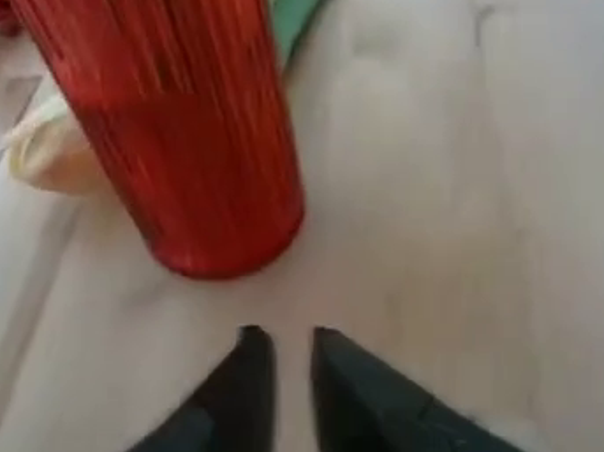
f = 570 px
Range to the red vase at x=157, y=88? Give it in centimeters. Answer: 11.3 centimeters.
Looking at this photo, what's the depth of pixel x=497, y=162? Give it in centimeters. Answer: I'd say 17.3 centimeters.
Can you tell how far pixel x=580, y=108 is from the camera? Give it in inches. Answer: Somewhere near 7.2 inches.
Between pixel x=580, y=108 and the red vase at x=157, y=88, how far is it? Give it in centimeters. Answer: I get 13.2 centimeters.
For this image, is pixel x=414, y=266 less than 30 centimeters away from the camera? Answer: Yes
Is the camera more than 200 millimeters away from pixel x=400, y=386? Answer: No
